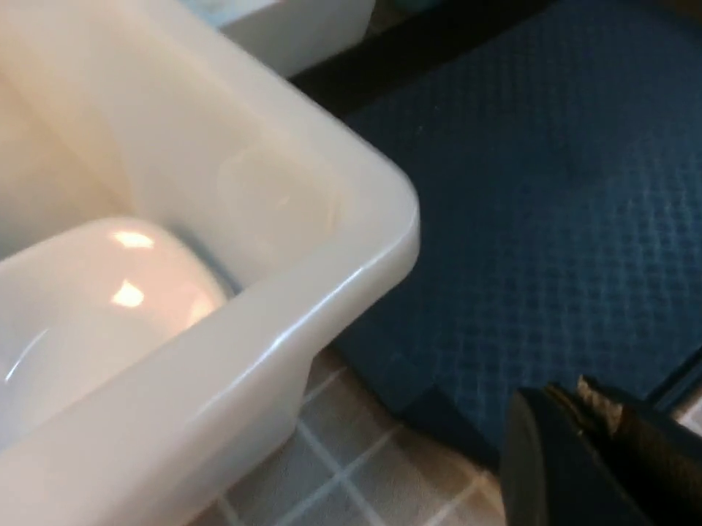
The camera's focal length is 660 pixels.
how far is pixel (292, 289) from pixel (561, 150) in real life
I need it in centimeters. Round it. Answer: 30 cm
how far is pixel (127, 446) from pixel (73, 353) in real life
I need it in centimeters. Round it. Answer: 17 cm
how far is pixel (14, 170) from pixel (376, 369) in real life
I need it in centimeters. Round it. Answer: 28 cm
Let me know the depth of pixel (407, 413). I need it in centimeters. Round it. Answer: 30 cm
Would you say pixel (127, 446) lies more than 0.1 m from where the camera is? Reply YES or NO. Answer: YES
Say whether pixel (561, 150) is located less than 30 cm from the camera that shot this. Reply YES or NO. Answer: NO
